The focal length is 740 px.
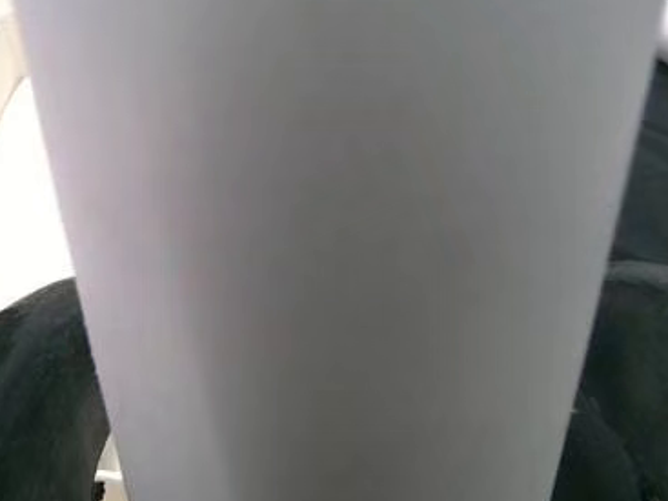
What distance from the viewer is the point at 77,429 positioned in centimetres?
6.7

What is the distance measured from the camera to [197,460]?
6.1 centimetres

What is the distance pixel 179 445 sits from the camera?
6.1 centimetres

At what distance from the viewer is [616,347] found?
0.078m

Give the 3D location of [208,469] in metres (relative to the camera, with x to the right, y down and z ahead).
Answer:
(-0.010, 0.018, 0.060)

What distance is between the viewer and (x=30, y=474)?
6.1cm

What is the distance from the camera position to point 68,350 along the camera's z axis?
0.226 feet

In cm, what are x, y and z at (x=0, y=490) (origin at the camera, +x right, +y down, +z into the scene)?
(-2.7, 1.9, 5.8)

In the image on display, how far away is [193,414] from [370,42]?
0.033 metres

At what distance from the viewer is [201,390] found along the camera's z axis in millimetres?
57

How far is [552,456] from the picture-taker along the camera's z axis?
0.221 ft

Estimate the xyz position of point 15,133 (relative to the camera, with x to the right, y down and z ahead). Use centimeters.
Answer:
(-11.6, -4.2, 25.8)

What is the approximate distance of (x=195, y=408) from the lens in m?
0.058
